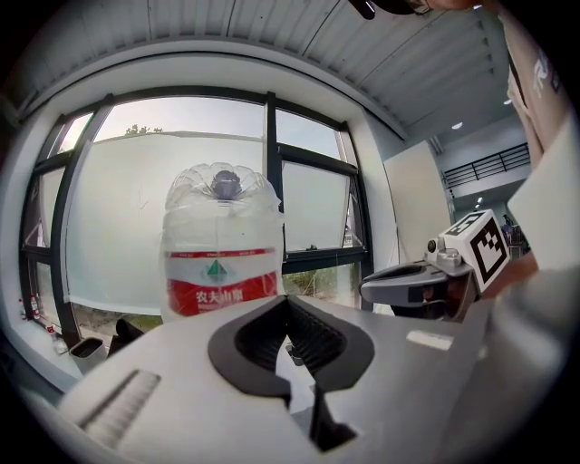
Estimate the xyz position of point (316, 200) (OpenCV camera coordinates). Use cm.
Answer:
(24.7, -25.9, 114.8)

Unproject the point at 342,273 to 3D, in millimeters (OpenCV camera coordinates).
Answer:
(505, 397, 1198)

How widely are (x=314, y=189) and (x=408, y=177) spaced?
0.794m

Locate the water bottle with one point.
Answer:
[222, 246]

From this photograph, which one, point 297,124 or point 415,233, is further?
point 297,124

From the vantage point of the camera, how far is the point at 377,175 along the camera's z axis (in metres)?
1.101

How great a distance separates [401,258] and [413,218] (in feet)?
1.081

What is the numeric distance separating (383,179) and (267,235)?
4.260 ft

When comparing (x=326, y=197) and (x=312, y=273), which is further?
(x=326, y=197)

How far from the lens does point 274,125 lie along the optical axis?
94.4cm

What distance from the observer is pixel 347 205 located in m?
1.313

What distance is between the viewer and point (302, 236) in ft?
3.472

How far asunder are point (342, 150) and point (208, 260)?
171.4 cm

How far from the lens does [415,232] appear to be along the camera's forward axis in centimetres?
81.3

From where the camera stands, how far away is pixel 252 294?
19.3cm

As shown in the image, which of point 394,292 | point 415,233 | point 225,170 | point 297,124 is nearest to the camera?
point 394,292

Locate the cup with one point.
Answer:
(88, 356)

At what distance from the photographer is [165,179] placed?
0.678 m

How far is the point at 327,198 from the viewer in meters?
1.205
